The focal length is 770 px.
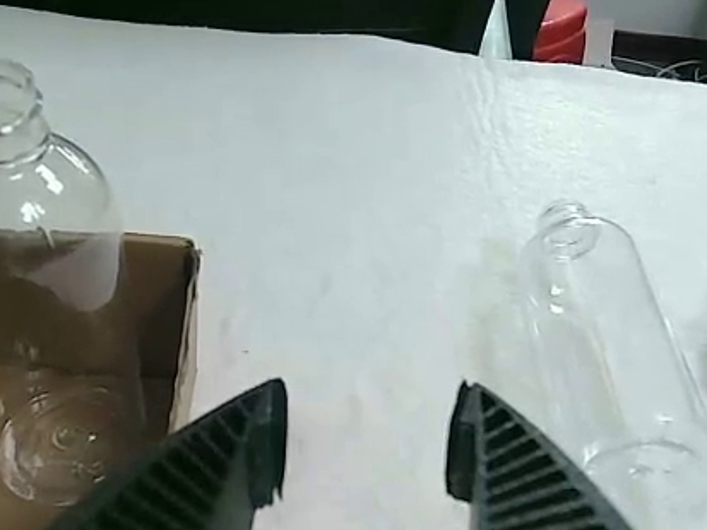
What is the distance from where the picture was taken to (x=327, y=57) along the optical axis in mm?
415

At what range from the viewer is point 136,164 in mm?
319

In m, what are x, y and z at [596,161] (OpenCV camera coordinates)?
(0.115, -0.049, 0.370)

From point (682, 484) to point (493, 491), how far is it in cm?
16.5

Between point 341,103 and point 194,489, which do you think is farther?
point 341,103

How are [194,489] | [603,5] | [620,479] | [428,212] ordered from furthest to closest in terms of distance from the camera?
[603,5], [428,212], [620,479], [194,489]

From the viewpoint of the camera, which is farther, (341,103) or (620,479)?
(341,103)

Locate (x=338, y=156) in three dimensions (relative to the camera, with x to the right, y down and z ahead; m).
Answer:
(-0.007, -0.049, 0.346)

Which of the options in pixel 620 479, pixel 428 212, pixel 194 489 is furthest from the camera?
pixel 428 212

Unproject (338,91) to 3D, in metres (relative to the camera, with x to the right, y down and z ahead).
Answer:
(-0.008, -0.087, 0.389)

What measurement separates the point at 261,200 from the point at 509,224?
0.104m

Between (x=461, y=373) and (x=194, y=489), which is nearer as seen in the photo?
(x=194, y=489)

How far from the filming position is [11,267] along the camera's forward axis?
0.160 metres

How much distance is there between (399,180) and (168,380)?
144 millimetres

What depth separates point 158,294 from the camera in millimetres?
219

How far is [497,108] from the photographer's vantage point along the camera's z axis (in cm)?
39.6

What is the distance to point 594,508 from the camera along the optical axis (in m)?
0.093

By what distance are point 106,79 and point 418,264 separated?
0.182 metres

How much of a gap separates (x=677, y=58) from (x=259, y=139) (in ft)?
6.041

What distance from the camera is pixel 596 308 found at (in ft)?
0.955

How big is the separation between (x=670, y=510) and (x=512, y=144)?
0.195 metres

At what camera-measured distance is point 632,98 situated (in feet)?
1.385

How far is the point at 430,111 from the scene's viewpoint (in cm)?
38.6
